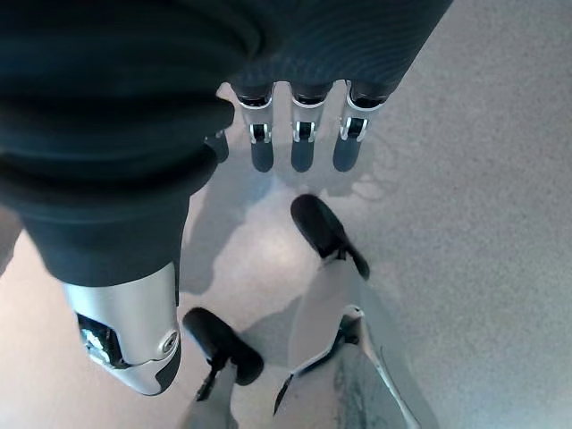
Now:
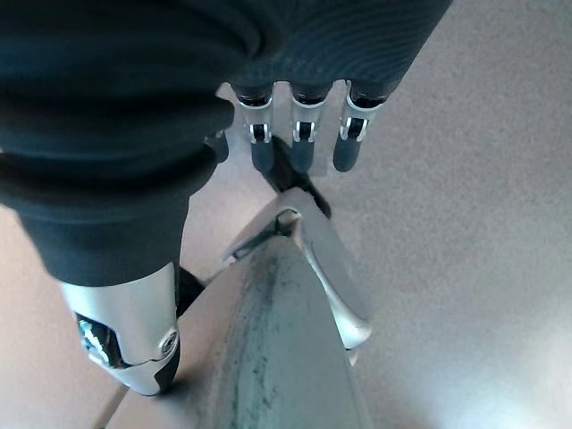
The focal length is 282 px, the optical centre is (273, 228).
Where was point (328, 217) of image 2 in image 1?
[367, 275]
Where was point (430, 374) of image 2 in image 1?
out of view
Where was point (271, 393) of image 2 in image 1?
out of view
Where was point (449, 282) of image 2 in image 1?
[499, 348]
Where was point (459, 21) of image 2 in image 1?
[498, 88]
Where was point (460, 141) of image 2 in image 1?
[505, 203]
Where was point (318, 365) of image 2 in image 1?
out of view
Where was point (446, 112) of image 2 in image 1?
[488, 174]
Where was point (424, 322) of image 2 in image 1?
[473, 389]
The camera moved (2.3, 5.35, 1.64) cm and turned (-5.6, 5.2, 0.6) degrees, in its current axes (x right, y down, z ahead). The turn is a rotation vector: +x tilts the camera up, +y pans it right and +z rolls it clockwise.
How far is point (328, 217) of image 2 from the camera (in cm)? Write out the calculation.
Match in image 1: (367, 275)
Lens distortion: small
Corrected for the turn = (367, 275) rotated by (5.6, -5.2, -0.6) degrees = (339, 245)
Shift in y = 245 − 217 = 28 px
Pixels from centre = 245 − 228 = 17 px
Depth = (focal length × move down − pixels from centre × move ahead) / shift = (282 × 5.35 − 17 × 1.64) / 28 = (1508.7 − 27.88) / 28 = 1480.82 / 28 = 52.9 cm
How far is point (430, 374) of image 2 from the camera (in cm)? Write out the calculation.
Match in image 1: out of view, so can't triangulate
Estimated depth ≈ 57.2 cm
